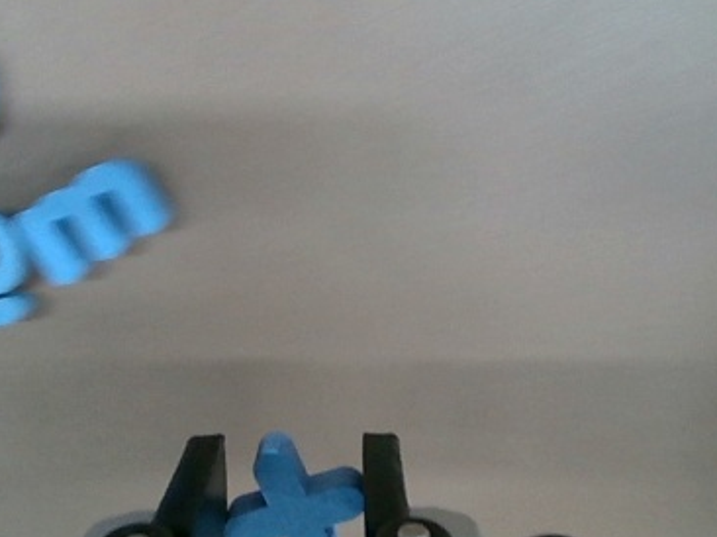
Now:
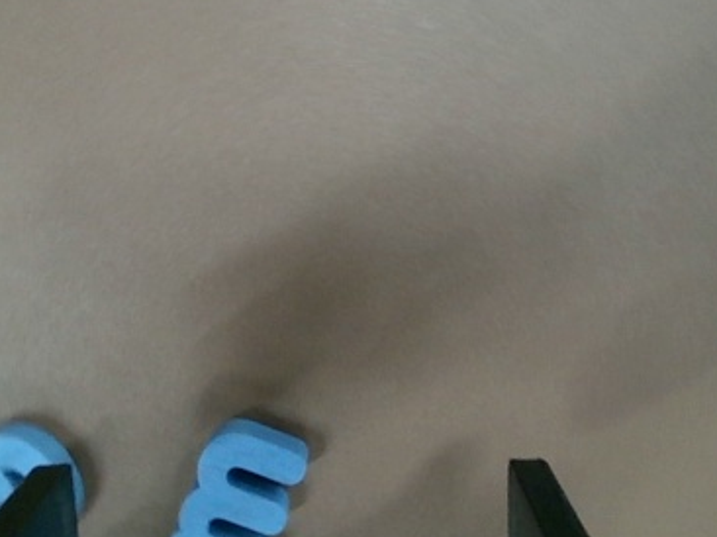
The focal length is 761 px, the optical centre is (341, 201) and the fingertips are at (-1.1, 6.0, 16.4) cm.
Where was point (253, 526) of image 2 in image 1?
[87, 244]
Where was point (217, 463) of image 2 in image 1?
[94, 182]
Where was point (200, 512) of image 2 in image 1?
[58, 207]
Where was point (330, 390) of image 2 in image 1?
[212, 191]
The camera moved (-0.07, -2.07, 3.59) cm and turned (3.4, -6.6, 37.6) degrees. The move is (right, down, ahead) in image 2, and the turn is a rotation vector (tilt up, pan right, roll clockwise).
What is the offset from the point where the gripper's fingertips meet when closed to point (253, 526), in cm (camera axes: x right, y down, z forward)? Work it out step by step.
Match in image 1: (87, 244)
Lens distortion: small
With the camera's turn undone = (87, 244) rotated by (-3.4, 6.6, -37.6) degrees = (264, 401)
Parallax in y = 401 - 526 = -125 px
Pixels from centre = 401 - 201 = 200 px
Depth = (focal length × move down - pixels from centre × move ahead) / parallax = (761 × (-2.07) - 200 × 3.59) / (-125) = (-1575.27 - 718) / (-125) = -2293.27 / (-125) = 18.3 cm
Right of the camera = (x - centre x) × depth / focal length = (253 - 341) × 18.3 / 761 = -2.1 cm
Down from the camera = (y - centre y) × depth / focal length = (526 - 201) × 18.3 / 761 = 7.8 cm
From the fingertips = (right, down, depth) - fingertips = (-2.1, 7.8, 18.3) - (-1.1, 6.0, 16.4) = (-1.0, 1.8, 1.9) cm
Between the fingers? no
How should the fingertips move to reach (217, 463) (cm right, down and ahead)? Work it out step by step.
Match in image 1: (94, 182)
Lens distortion: small
With the camera's turn undone = (94, 182) rotated by (-3.4, 6.6, -37.6) degrees = (233, 348)
Parallax in y = 348 - 463 = -115 px
Pixels from centre = 348 - 201 = 147 px
Depth = (focal length × move down - pixels from centre × move ahead) / parallax = (761 × (-2.07) - 147 × 3.59) / (-115) = (-1575.27 - 527.73) / (-115) = -2103 / (-115) = 18.3 cm
Right of the camera = (x - centre x) × depth / focal length = (217 - 341) × 18.3 / 761 = -3.0 cm
Down from the camera = (y - centre y) × depth / focal length = (463 - 201) × 18.3 / 761 = 6.3 cm
From the fingertips = (right, down, depth) - fingertips = (-3.0, 6.3, 18.3) - (-1.1, 6.0, 16.4) = (-1.9, 0.3, 1.9) cm
Between the fingers? no
